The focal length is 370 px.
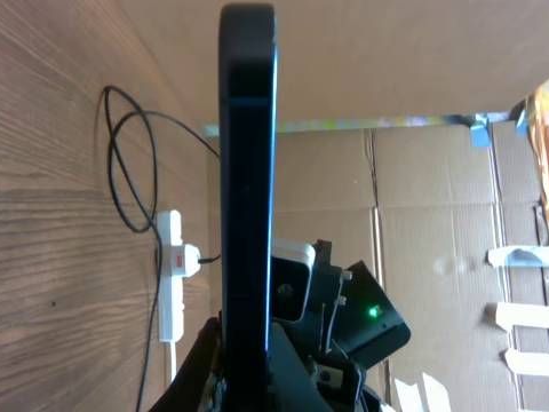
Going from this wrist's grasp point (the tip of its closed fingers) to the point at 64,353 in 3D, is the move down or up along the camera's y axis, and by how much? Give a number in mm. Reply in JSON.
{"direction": "down", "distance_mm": 98}

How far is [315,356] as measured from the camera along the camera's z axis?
228mm

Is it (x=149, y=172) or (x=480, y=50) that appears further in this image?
(x=480, y=50)

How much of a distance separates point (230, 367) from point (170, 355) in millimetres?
588

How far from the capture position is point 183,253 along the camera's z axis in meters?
0.56

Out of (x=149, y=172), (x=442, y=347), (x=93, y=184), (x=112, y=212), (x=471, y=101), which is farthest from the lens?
(x=442, y=347)

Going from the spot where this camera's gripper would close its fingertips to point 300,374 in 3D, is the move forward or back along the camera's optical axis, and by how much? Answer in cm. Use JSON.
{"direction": "back", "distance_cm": 2.9}

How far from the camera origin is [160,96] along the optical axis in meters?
0.63

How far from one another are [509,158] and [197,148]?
31.06 inches

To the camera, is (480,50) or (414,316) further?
(414,316)

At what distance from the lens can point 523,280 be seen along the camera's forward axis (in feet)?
3.09

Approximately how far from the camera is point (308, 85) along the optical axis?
0.76 m

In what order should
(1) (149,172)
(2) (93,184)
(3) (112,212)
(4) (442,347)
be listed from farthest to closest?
(4) (442,347) → (1) (149,172) → (3) (112,212) → (2) (93,184)

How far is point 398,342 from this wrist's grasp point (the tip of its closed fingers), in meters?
0.24

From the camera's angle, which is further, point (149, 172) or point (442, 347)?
point (442, 347)

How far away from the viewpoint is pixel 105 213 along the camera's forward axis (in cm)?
40.9

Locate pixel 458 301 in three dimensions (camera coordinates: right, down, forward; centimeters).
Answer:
(45.3, 23.6, 94.5)

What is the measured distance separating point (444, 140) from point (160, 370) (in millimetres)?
861

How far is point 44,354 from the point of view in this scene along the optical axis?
0.956 ft

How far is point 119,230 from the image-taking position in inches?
17.51

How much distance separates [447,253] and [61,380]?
0.90 m

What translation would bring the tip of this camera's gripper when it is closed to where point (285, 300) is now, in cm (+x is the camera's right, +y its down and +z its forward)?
(1.3, 2.0, 11.7)

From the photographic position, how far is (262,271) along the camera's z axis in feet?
0.23

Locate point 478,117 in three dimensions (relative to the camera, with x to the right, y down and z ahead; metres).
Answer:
(0.527, -0.230, 0.992)

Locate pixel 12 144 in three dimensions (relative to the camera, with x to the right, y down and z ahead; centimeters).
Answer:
(-19.8, -4.6, 26.5)

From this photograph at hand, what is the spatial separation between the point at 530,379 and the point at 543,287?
8.63 inches

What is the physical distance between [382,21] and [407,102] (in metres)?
0.34
